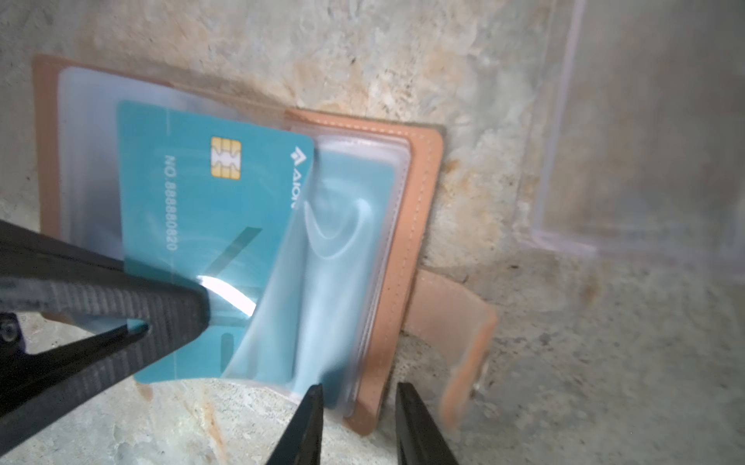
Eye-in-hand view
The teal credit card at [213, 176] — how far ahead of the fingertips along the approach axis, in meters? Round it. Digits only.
0.02
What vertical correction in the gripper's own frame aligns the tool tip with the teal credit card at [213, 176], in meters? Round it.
0.07 up
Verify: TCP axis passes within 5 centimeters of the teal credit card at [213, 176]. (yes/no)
No.
